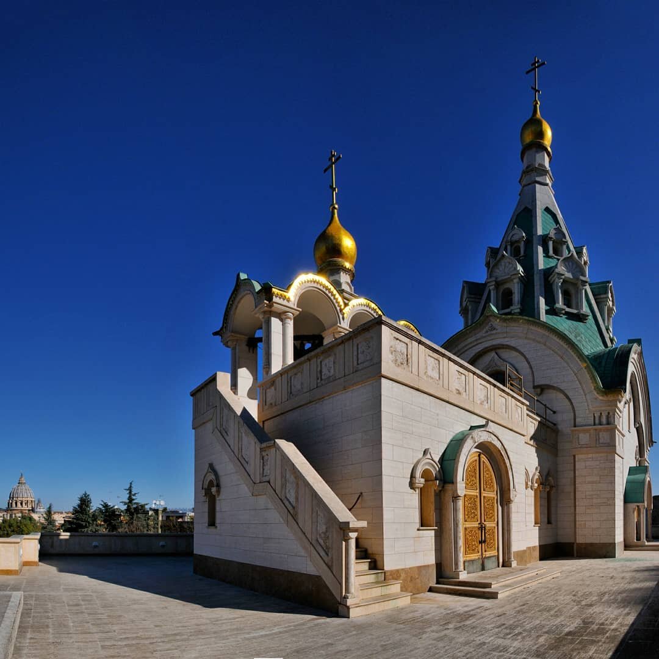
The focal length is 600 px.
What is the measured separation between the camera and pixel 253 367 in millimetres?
17000

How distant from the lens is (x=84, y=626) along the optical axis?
7539 mm

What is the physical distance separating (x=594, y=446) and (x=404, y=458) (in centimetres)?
1134

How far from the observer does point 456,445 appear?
1141 centimetres

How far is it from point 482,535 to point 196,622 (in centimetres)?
662

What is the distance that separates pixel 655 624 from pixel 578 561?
390 inches

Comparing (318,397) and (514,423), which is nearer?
(318,397)

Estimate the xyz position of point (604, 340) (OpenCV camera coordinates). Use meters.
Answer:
(10.74, 0.44, 23.34)

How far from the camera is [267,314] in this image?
15125 millimetres

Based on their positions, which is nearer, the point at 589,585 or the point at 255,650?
the point at 255,650

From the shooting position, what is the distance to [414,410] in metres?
10.7

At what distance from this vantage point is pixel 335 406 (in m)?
11.2

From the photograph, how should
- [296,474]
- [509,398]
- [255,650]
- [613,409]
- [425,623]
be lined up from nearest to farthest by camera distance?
[255,650] → [425,623] → [296,474] → [509,398] → [613,409]

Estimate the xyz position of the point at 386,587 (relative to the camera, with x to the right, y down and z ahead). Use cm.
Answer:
(86, 389, 904)

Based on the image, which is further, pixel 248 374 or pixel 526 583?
pixel 248 374

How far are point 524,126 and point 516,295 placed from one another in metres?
9.03

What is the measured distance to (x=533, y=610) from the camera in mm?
8797

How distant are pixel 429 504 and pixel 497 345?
461 inches

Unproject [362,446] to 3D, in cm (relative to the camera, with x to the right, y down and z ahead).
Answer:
(57, 199, 1018)

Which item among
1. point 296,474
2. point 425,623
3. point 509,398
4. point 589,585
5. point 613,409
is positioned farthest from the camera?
point 613,409

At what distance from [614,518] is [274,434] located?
1161 cm

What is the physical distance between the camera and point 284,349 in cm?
1520

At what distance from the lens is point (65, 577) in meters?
12.5
